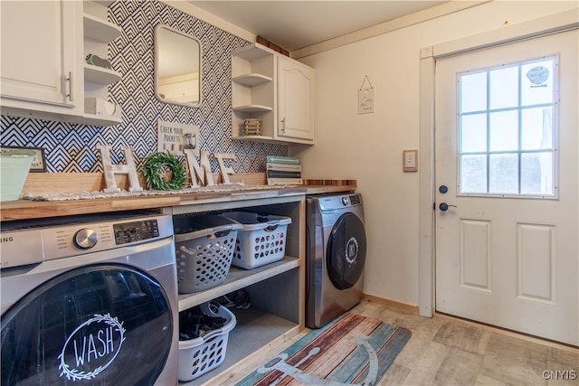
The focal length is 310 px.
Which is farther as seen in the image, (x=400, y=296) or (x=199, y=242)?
(x=400, y=296)

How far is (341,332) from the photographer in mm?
2037

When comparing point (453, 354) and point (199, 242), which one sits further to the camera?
point (453, 354)

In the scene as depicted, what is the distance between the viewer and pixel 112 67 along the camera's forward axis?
5.71ft

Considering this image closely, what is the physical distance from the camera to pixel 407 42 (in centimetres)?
233

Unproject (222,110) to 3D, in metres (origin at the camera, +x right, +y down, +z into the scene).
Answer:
(-0.52, -0.64, 2.38)

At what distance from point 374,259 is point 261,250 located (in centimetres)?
113

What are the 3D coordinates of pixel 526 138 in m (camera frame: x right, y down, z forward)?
(1.49, -0.34, 1.94)

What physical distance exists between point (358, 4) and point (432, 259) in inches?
75.7

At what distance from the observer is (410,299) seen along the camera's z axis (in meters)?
2.37

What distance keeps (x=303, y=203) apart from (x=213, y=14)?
1.57 meters

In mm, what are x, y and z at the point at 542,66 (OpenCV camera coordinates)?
(1551, -777, 1886)

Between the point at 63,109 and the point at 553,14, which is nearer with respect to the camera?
the point at 63,109

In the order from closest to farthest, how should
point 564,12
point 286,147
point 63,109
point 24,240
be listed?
point 24,240 → point 63,109 → point 564,12 → point 286,147

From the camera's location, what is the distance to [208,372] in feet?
5.19

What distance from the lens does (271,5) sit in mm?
2176

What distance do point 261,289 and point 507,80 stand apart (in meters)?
2.19

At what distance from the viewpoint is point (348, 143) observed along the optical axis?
105 inches

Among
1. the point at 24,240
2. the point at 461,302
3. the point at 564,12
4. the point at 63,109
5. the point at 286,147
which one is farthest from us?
the point at 286,147

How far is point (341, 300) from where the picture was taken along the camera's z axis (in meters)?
2.26

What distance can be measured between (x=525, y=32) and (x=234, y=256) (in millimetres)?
2240

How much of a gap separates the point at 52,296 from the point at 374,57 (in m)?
2.54

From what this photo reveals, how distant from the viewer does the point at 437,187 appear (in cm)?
228
